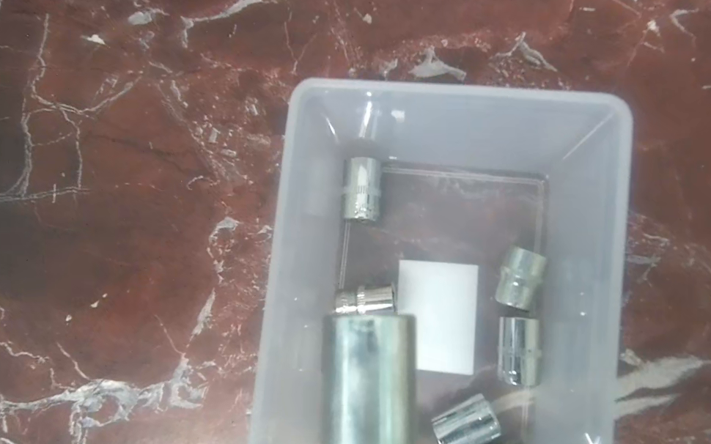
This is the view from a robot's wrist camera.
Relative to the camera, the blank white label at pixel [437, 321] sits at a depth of 222mm.
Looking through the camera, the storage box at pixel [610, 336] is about 145mm away.
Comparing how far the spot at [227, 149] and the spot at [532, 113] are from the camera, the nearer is the spot at [532, 113].
